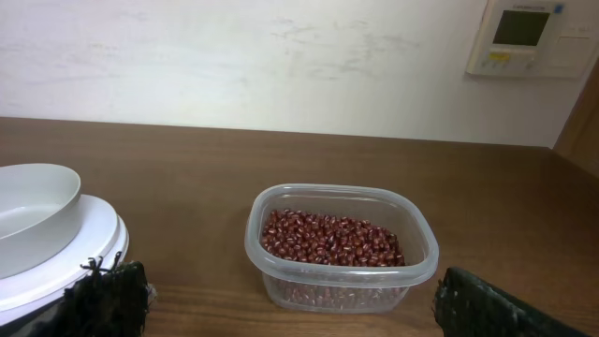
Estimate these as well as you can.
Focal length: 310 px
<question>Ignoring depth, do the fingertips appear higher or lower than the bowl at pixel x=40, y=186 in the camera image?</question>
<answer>Lower.</answer>
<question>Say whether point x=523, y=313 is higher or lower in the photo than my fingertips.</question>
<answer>Lower.</answer>
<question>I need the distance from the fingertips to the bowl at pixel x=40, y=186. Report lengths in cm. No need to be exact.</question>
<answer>Around 33 centimetres.</answer>
